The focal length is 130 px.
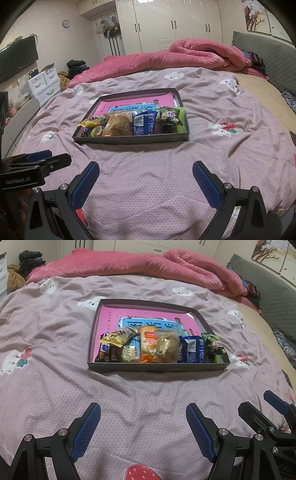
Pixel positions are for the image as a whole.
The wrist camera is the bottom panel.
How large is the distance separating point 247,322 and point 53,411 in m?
0.930

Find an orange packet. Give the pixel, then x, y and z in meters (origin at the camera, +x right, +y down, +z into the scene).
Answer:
(148,344), at (0.001, -0.030, 0.253)

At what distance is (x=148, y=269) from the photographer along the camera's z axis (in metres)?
0.646

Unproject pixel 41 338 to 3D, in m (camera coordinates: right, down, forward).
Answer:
(-0.244, -0.054, 0.237)

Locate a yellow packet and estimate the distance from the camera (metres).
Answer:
(116,339), 0.210 metres

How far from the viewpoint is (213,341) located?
26.3 cm

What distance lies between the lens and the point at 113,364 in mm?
204

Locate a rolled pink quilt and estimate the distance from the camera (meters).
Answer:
(169, 264), 0.655 meters

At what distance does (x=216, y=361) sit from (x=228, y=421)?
136 millimetres

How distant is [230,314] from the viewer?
18.64 inches

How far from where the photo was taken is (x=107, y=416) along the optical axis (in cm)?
17.6

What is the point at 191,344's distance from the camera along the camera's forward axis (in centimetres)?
25.1

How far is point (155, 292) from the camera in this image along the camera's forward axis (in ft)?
1.444

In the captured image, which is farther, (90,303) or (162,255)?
(162,255)

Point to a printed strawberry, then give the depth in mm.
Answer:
(143, 477), 132 mm

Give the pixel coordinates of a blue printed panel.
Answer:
[151, 323]

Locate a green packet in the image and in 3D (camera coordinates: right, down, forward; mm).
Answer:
(213, 344), at (139, -35, 260)

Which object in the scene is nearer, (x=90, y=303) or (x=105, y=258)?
(x=90, y=303)

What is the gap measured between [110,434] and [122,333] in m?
0.173

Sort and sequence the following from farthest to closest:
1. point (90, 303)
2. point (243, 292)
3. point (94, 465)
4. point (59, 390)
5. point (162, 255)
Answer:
point (243, 292) > point (162, 255) > point (90, 303) > point (59, 390) > point (94, 465)

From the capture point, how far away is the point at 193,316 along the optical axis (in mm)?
403

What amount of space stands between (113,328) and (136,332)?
0.183 ft

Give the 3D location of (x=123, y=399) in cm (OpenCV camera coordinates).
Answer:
(-3.8, 6.2, 19.9)
